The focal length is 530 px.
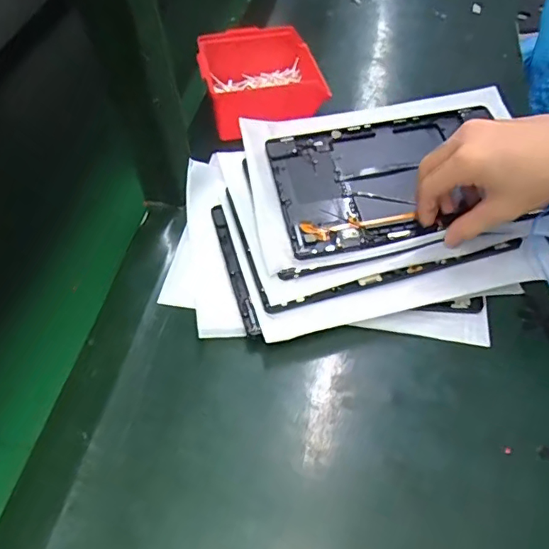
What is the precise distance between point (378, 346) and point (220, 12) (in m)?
0.62

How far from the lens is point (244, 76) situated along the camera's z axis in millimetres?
655

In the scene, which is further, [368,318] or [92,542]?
[368,318]

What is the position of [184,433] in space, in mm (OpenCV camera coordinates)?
(-67, 118, 391)

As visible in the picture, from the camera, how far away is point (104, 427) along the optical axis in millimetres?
398

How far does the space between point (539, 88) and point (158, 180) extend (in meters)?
0.53

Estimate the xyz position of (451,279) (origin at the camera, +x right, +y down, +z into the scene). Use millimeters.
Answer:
(154, 4, 457)

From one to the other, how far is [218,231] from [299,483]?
0.24 m

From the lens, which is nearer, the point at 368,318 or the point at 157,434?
the point at 157,434

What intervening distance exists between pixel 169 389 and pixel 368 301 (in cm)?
17.7

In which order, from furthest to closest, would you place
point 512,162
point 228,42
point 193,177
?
point 228,42 > point 193,177 > point 512,162

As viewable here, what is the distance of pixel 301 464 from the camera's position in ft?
1.24

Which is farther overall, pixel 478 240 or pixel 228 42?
pixel 228 42

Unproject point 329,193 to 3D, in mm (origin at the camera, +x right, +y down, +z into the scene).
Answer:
(52, -76, 498)

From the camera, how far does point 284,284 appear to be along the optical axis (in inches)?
17.43

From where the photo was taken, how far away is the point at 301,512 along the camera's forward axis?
14.05 inches

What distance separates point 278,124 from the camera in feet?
1.84

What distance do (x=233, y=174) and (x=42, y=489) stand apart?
31.9cm

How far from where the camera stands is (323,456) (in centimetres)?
38.0

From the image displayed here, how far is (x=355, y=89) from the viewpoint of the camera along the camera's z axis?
0.67 m

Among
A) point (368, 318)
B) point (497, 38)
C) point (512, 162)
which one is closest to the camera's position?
point (512, 162)

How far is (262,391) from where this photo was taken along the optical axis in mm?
411

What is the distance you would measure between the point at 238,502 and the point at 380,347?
0.535 ft
